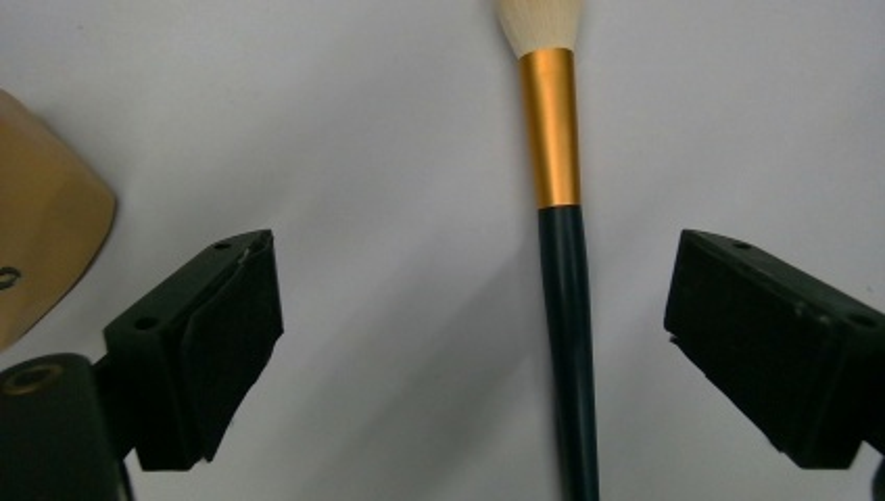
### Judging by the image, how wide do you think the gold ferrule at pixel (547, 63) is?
It's about 0.013 metres across.

